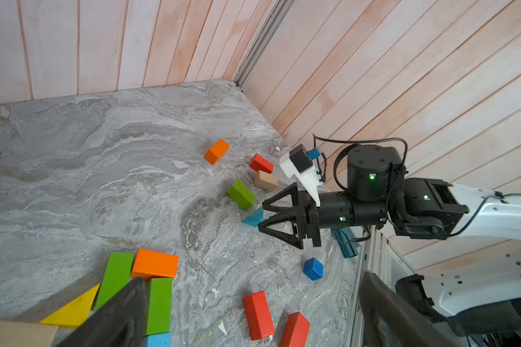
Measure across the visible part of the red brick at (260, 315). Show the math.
Physical span ~ 3.9 cm
Opposite edges: (247, 318), (270, 313)
Span in the image = sqrt((270 - 247)**2 + (318 - 313)**2) = 24 px
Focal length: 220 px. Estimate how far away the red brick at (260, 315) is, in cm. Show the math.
Distance = focal length * physical span / span in the image = 220 * 3.9 / 24 = 35.8 cm
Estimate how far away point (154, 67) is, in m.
0.512
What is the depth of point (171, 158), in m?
0.456
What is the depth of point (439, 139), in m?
0.611
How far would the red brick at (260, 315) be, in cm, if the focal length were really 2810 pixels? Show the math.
Distance = focal length * physical span / span in the image = 2810 * 3.9 / 24 = 456.6 cm
